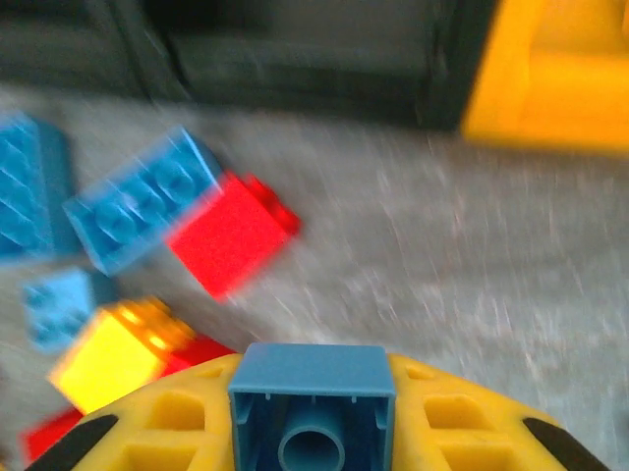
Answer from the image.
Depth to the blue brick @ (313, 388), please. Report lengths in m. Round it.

0.07 m

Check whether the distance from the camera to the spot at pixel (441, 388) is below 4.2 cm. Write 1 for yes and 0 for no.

0

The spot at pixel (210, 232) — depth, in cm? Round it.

15 cm

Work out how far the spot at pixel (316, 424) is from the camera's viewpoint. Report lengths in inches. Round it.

3 in

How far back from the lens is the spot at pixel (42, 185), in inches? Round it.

7 in

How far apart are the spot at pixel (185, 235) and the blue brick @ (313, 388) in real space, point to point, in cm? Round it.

10 cm

